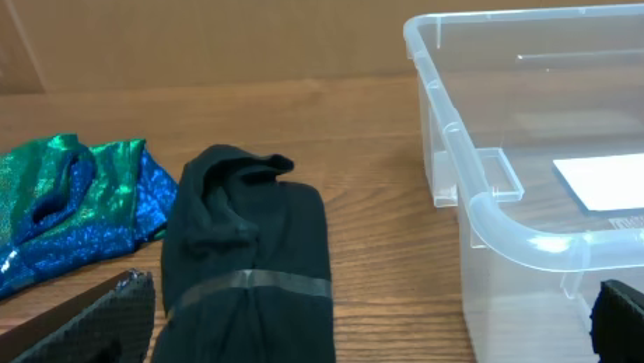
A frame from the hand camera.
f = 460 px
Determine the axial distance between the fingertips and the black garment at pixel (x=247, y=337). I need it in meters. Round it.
0.10 m.

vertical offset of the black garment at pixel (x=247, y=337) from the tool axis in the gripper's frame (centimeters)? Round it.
Down 13 cm.

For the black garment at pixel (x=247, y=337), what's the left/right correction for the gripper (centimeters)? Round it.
Left 7 cm.

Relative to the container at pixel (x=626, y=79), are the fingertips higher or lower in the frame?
Lower.

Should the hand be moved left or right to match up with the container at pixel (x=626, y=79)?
Right.

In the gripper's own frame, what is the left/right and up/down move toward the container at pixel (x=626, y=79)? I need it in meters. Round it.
Right 0.23 m and down 0.06 m.

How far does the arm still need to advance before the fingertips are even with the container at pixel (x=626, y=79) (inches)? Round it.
12 in.

